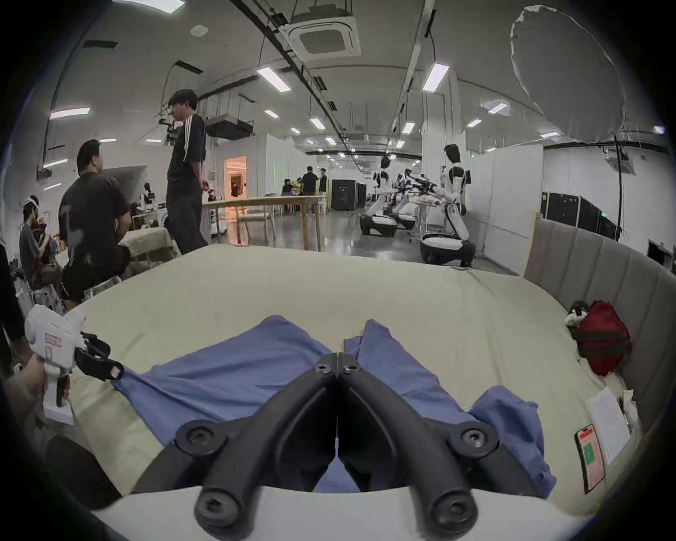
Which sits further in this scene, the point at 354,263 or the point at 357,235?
the point at 357,235

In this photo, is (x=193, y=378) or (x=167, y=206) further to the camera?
(x=167, y=206)

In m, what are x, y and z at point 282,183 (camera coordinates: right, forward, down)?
(-2.209, 7.219, -3.442)

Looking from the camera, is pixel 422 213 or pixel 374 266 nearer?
pixel 374 266

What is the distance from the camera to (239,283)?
668mm

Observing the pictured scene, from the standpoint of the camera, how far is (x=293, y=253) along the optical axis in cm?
103.0

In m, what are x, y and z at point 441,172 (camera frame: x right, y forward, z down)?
(2.895, 4.695, -2.764)

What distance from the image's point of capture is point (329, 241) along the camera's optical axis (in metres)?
3.310

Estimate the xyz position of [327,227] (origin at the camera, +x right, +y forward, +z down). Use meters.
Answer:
(-0.248, 4.630, -1.018)

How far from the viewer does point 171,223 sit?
1.100 m

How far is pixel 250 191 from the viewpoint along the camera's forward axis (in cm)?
656.7

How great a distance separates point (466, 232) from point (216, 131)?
7436 millimetres

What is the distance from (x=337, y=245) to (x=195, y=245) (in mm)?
2106

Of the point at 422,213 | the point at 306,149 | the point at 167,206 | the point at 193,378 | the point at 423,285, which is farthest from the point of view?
the point at 306,149

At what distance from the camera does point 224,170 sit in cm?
637.2

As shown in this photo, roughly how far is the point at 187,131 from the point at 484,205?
3795mm

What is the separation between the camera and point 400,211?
470.5 cm

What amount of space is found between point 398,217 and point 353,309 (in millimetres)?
4294

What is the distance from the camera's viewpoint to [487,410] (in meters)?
0.218

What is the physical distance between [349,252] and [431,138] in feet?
15.196

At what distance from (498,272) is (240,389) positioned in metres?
2.956

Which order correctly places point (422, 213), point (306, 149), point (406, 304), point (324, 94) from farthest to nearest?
point (306, 149)
point (324, 94)
point (422, 213)
point (406, 304)

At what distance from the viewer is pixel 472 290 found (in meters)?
0.675
